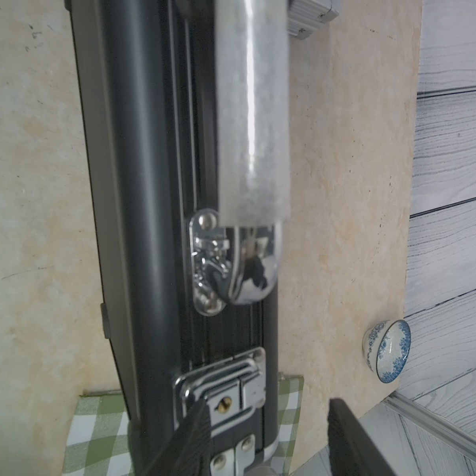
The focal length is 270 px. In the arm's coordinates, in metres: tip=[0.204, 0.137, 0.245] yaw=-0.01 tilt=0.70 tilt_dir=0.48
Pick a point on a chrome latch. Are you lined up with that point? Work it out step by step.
Chrome latch: at (219, 390)
Spot straight below the gripper: (262, 395)
Gap right in the picture ≈ -0.017 m
Gap up in the picture ≈ 0.008 m
Picture right, in the arm's axes = (cos(yaw), sin(yaw)) = (cos(-0.01), sin(-0.01)) = (1.000, -0.010)
Picture up, in the arm's axes = (-sin(yaw), cos(yaw)) = (0.010, 1.000)
Move = gap right * picture right + gap up * picture up = -0.017 * (1.000, -0.010) + 0.008 * (0.010, 1.000) = (-0.017, 0.008) m
Target = tip + move = (0.204, 0.137) + (-0.017, 0.008) = (0.187, 0.145) m
Distance to move = sqrt((-0.017)^2 + 0.008^2) = 0.019 m
Lined up (within 0.02 m)? 0.019 < 0.02, so yes
